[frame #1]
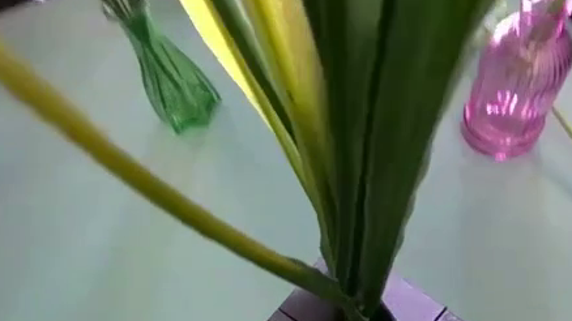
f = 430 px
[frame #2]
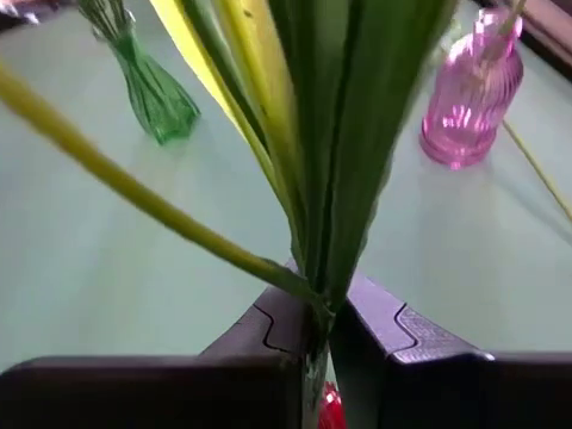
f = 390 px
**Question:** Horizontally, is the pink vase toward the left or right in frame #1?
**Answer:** right

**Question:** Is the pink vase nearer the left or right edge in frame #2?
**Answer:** right

